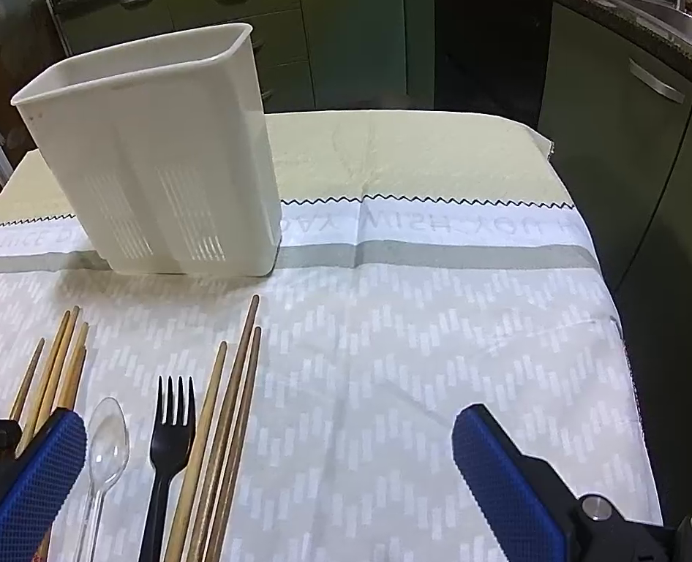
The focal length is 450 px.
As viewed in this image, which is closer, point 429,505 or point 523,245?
point 429,505

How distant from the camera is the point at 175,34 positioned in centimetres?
22.7

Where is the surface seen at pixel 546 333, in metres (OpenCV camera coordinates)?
(0.128, 0.032, 0.263)

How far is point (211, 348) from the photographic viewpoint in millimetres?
266

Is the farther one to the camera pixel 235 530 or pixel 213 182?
pixel 213 182

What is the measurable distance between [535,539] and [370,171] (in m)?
0.34

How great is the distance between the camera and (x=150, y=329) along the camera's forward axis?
0.909 feet

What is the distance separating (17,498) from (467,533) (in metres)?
0.19

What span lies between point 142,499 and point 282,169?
29.2 cm

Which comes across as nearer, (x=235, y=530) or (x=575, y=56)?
(x=235, y=530)

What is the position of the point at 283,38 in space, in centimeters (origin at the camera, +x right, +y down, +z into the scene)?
(-20.1, -91.7, 151.6)

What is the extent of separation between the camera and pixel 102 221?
26.8 centimetres

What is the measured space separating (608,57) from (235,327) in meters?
0.81

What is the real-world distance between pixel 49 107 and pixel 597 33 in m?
0.87

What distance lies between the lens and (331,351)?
0.26m

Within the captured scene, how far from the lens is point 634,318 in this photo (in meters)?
0.76

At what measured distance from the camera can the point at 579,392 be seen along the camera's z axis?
23.4cm

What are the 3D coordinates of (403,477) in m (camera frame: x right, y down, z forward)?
(0.032, 0.097, 0.210)

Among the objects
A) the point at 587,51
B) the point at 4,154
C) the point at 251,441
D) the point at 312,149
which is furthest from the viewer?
the point at 4,154

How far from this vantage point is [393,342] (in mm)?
265

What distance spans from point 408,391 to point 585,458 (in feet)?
0.36

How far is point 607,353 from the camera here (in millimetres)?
250

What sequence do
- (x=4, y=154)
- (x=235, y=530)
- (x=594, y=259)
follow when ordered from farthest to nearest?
(x=4, y=154)
(x=594, y=259)
(x=235, y=530)
